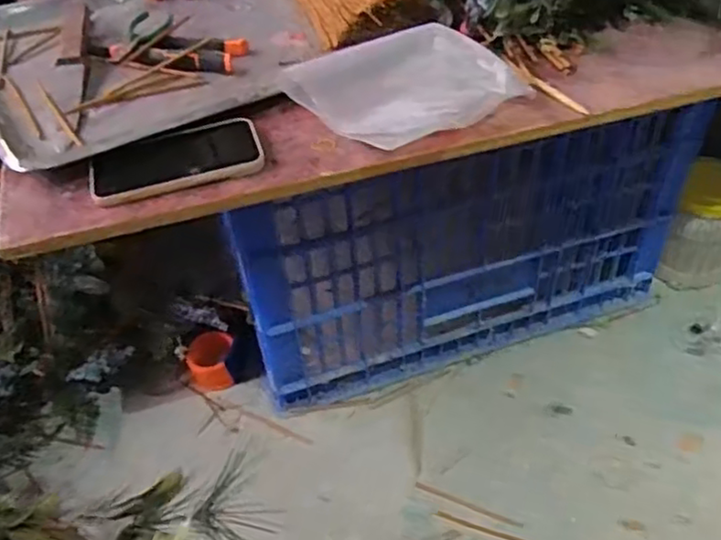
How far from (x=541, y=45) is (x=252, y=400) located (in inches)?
23.09

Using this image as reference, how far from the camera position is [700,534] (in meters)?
0.79

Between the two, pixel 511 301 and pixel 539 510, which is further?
pixel 511 301

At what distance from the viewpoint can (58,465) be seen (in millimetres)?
888

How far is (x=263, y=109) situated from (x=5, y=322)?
464mm

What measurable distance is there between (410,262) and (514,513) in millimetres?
333

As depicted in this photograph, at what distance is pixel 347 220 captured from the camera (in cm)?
75.0

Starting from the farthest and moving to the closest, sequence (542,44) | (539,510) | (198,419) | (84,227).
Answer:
(198,419) > (539,510) > (542,44) > (84,227)

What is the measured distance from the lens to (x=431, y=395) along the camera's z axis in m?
0.94

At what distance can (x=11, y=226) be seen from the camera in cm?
57.6

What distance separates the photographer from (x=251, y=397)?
3.098 feet

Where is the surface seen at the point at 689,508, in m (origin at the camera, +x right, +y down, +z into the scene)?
(0.401, 0.291, 0.811)

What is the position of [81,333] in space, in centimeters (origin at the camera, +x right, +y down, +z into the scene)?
(-36.7, 8.5, 91.4)

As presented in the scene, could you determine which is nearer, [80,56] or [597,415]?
[80,56]

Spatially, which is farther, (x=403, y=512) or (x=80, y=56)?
(x=403, y=512)

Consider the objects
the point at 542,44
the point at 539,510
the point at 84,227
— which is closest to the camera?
the point at 84,227

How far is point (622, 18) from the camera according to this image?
76.2 centimetres

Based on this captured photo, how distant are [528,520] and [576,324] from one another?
0.33 m

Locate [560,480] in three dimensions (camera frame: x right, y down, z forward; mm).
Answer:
(252, 265, 844)

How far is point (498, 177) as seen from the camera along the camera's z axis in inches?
31.01

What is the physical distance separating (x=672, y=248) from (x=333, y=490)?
0.61 metres

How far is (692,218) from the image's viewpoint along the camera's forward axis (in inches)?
38.74

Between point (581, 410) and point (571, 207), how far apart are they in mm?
273
